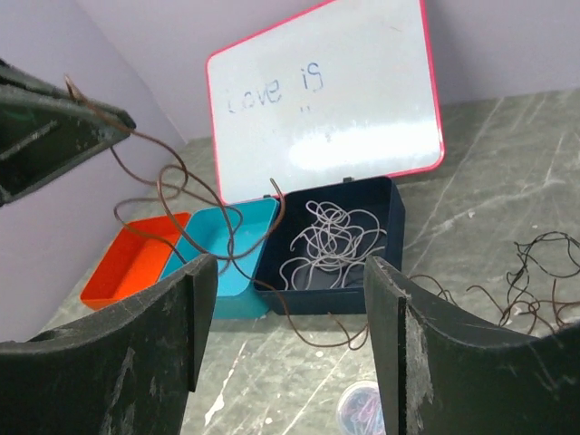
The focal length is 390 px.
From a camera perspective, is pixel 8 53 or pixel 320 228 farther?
pixel 8 53

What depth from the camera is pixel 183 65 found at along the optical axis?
89.8 cm

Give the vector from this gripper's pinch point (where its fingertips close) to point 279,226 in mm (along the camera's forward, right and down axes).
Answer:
(455, -16, -5)

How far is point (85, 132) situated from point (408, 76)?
1.526ft

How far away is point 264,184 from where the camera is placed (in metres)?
0.698

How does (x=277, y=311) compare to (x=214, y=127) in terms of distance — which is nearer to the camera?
(x=277, y=311)

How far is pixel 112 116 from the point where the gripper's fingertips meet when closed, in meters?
0.141

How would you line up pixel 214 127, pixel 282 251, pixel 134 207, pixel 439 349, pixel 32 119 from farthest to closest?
1. pixel 134 207
2. pixel 214 127
3. pixel 282 251
4. pixel 32 119
5. pixel 439 349

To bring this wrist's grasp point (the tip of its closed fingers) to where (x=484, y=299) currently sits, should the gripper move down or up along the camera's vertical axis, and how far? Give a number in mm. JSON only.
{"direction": "down", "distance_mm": 73}

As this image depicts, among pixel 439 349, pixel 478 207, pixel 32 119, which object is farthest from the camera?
pixel 478 207

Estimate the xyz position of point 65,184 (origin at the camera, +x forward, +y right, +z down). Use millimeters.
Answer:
(853, -478, -71)

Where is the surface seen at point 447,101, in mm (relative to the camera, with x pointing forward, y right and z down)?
(684, 279, -205)

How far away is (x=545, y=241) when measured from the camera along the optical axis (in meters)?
0.438

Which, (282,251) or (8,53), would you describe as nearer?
(282,251)

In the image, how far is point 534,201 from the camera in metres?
0.479

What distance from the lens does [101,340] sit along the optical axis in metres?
0.071

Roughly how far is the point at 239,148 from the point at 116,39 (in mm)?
467

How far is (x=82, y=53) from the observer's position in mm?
883

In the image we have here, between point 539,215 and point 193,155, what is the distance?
2.608ft

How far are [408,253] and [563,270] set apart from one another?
0.571ft

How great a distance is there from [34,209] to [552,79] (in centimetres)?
96.3

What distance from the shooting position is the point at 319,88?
2.079 feet

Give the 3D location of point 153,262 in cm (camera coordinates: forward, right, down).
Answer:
(77.2, -26.4, 8.7)

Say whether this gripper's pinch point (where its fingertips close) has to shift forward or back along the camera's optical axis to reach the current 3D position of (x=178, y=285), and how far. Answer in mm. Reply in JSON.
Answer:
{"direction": "back", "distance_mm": 40}

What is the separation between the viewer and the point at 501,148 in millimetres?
561

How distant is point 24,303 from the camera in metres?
0.791

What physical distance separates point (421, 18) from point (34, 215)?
796 millimetres
